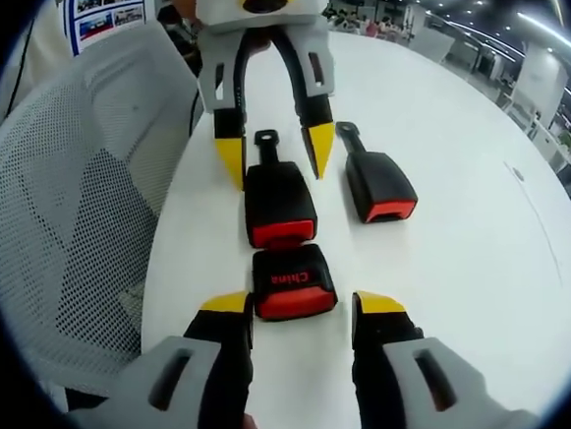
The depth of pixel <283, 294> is 12.0 cm.
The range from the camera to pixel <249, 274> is 15.3 cm.
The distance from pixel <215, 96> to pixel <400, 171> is 16.9 cm.
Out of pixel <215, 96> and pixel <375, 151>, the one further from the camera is pixel <375, 151>.
